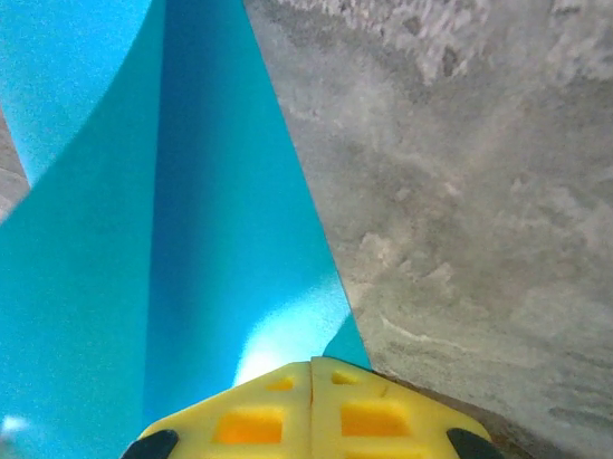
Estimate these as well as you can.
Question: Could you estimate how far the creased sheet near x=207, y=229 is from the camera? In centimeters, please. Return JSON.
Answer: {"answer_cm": 9.5}

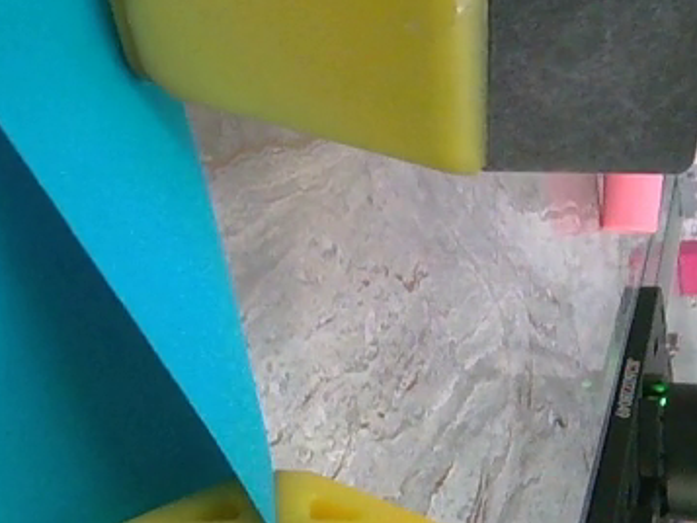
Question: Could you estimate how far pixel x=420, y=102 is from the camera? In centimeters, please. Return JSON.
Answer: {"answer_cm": 7.7}

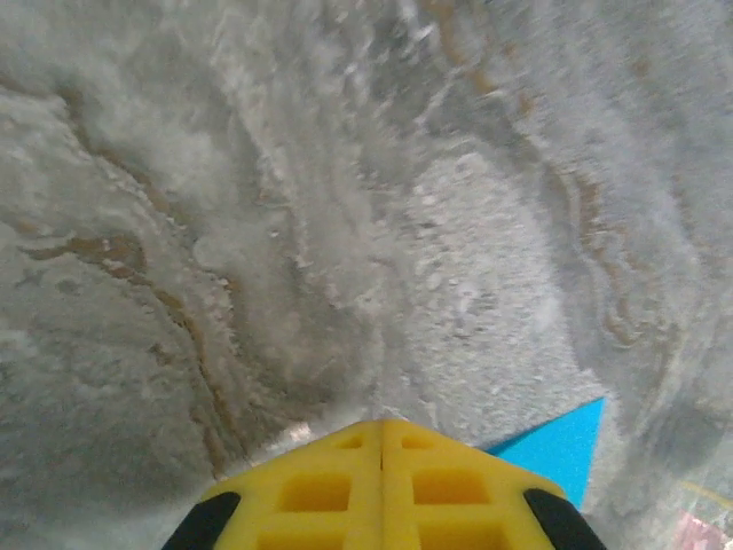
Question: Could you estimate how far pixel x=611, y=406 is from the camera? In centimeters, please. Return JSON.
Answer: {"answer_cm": 17.4}

